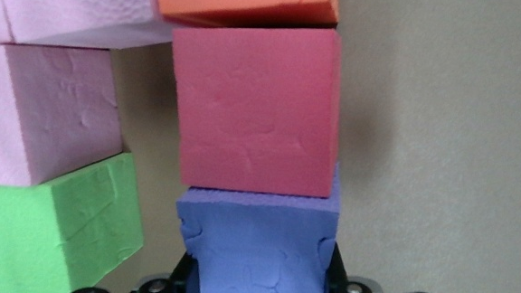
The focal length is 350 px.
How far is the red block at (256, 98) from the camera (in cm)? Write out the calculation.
Physical size ≈ 5.8 cm
Edges: (255, 192), (257, 28)
Size in the image = √((257 − 255)² + (192 − 28)²) = 164 px
Depth = focal length × physical size / size in the image = 350 × 5.8 / 164 = 12.4 cm
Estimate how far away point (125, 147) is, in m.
0.205
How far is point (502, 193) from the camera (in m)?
0.173
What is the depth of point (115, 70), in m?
0.195
